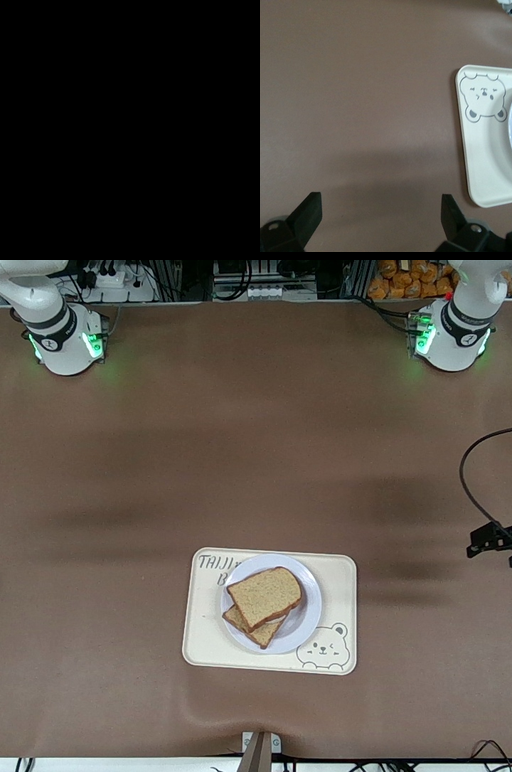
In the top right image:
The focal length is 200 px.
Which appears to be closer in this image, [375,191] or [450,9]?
[375,191]

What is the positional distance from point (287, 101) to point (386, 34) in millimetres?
204

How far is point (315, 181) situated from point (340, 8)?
0.933ft

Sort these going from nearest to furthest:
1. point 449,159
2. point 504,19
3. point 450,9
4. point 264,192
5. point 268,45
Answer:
point 264,192 → point 268,45 → point 449,159 → point 450,9 → point 504,19

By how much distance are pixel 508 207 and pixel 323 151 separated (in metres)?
0.357

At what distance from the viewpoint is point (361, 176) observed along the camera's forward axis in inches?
12.32

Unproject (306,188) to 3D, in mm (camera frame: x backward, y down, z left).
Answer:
(-290, 89, 112)

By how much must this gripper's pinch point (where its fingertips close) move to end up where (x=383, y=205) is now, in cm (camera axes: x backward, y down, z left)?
(-15.1, 5.9, 0.1)

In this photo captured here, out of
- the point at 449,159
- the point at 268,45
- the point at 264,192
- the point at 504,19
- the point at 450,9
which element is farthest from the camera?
the point at 504,19

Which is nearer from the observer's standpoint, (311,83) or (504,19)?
(311,83)

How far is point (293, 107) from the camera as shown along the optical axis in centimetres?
30.3

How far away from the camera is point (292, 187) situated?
0.936 feet

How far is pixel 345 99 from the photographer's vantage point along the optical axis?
0.326m

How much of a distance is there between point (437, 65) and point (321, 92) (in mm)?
217

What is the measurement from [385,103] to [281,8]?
0.713ft

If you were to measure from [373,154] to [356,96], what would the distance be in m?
0.096

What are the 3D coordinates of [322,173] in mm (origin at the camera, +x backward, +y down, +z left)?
(-299, 68, 92)

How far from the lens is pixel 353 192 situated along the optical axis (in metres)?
0.306

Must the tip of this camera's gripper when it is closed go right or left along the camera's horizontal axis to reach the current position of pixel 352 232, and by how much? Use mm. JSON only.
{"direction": "left", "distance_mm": 46}

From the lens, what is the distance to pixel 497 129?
1.304 feet

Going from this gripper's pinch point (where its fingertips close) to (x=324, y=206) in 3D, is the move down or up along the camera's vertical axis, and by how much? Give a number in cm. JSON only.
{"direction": "down", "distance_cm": 5.1}

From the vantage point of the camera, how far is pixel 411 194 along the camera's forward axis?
32.9 centimetres

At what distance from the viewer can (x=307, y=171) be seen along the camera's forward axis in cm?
29.4

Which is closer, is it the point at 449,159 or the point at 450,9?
the point at 449,159

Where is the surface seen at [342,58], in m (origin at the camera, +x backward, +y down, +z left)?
(-0.335, -0.111, 0.070)

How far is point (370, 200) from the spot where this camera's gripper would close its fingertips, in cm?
15.6

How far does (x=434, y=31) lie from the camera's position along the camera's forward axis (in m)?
0.394
